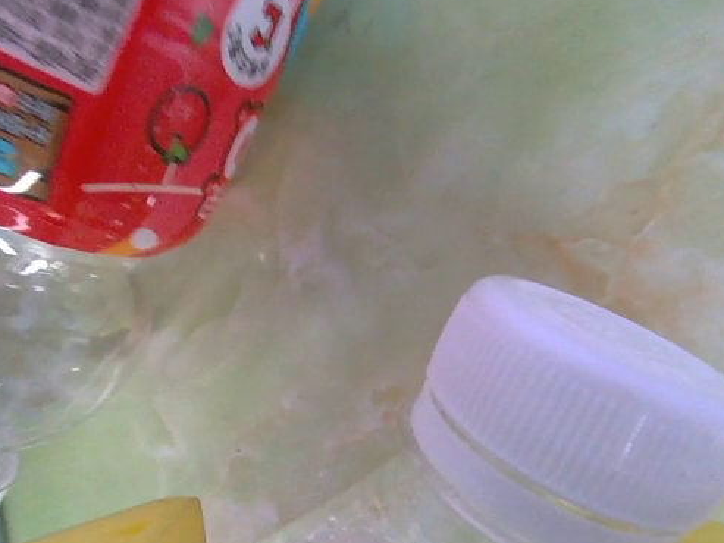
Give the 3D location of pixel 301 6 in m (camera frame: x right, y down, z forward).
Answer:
(-0.011, -0.048, 0.106)

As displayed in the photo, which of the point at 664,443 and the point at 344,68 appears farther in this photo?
the point at 344,68

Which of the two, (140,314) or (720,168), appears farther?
(140,314)

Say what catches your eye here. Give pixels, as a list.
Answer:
- clear white-capped bottle (573, 413)

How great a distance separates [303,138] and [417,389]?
0.063m

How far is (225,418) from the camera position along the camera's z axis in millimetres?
143

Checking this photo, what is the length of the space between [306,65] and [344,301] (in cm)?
5.5

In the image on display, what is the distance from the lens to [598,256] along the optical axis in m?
0.116

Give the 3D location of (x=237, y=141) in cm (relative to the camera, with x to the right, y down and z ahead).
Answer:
(-2.3, -2.4, 10.9)

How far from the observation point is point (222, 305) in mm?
142

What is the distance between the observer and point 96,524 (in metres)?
0.079

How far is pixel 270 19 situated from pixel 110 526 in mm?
82

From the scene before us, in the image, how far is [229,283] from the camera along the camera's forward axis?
0.462 feet

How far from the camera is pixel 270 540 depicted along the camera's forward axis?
5.24 inches

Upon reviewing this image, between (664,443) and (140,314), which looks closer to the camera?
(664,443)

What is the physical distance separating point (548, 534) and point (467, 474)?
0.43 inches

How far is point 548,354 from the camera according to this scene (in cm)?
6.4

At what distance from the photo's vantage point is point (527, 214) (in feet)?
0.393
